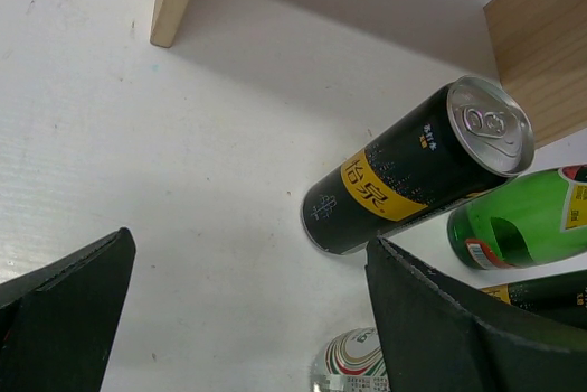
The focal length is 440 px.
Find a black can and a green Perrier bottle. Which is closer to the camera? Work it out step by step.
Black can: pixel (464, 141), depth ≈ 19.5 cm
Green Perrier bottle: pixel (549, 216), depth ≈ 29.9 cm
Compare the depths: 19.5 < 29.9
Answer: black can
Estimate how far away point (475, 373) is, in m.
0.075
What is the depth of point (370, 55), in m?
0.409
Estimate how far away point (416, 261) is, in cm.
11.9
